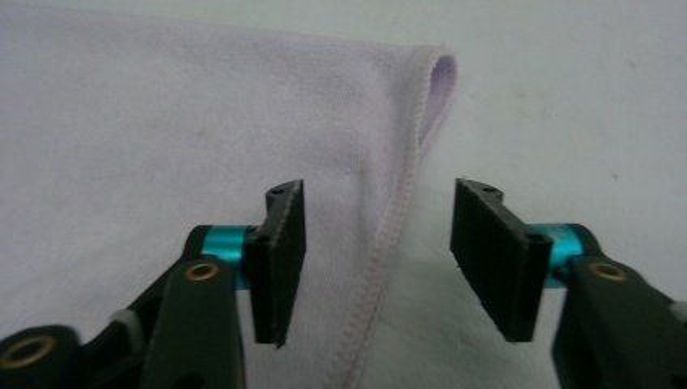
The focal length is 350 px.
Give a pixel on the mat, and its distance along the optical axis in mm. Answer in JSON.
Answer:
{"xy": [214, 140], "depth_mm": 150}

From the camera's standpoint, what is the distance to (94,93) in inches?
6.97

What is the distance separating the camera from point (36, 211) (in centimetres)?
14.6

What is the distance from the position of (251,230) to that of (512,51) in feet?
0.452

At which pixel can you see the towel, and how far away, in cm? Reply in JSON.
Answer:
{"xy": [161, 122], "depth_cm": 16.0}

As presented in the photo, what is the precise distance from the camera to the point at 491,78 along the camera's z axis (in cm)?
14.6

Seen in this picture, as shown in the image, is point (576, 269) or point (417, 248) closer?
point (576, 269)

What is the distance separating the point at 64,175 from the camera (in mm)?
153

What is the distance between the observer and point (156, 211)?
0.137m

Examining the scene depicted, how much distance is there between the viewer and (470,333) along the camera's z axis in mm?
102

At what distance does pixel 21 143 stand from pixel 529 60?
0.235 metres

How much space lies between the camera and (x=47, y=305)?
12.5 centimetres

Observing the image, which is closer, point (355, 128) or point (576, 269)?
point (576, 269)

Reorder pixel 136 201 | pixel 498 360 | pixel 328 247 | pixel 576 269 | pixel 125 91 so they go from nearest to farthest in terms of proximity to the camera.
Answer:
pixel 576 269, pixel 498 360, pixel 328 247, pixel 136 201, pixel 125 91

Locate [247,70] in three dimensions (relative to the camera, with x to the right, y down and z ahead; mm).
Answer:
(-46, -60, 168)

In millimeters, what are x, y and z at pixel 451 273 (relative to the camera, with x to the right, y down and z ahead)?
(34, 25, 111)

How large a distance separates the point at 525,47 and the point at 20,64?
0.267 metres

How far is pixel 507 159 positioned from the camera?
0.417 ft

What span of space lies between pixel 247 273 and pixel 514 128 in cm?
11.2
